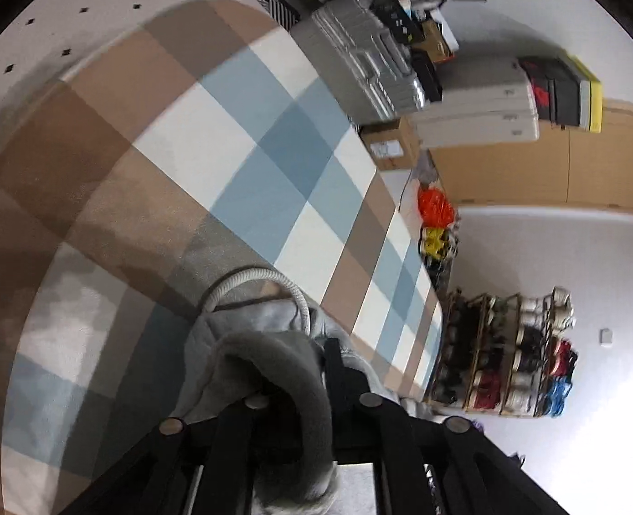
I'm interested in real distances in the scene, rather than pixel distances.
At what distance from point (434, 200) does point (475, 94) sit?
763 mm

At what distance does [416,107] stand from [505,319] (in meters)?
1.178

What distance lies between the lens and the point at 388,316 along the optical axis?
0.379 metres

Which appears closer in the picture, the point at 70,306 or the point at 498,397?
the point at 70,306

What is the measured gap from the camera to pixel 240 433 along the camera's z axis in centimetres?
6.4

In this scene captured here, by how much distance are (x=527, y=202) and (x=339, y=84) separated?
5.253 ft

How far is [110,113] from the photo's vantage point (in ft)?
0.397

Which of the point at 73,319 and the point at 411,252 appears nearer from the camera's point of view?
the point at 73,319

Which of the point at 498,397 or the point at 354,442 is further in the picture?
the point at 498,397

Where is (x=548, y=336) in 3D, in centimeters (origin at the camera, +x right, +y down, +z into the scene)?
(116.7, 36.6, 101.3)

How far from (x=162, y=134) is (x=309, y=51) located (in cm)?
80.9

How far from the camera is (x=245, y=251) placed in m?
0.204

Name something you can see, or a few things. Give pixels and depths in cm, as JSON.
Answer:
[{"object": "shoe rack", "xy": [508, 354], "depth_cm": 115.4}, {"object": "orange bag", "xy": [435, 205], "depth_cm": 151.2}, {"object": "cardboard box", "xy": [387, 146], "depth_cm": 102.9}, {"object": "grey hoodie", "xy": [266, 357], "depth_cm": 8.7}, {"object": "silver suitcase", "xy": [367, 71], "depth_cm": 72.0}]

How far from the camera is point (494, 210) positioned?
1.771m

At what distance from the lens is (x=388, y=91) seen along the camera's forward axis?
30.19 inches

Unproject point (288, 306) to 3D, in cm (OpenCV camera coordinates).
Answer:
(-2.2, 3.8, 21.7)

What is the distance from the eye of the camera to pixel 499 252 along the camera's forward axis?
161.5cm

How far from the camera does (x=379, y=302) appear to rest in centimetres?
35.8
